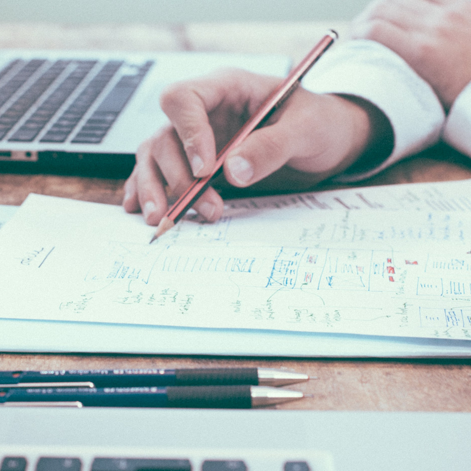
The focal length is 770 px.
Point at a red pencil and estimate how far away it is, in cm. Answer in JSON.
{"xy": [245, 132], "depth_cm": 41.5}
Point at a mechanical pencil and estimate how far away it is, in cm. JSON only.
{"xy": [125, 378], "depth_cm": 28.8}
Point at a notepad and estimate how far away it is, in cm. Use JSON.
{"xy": [243, 276], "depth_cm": 35.1}
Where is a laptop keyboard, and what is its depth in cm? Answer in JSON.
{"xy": [53, 97], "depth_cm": 54.6}
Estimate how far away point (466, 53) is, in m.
0.54
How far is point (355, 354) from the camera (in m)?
0.31
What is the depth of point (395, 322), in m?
0.32
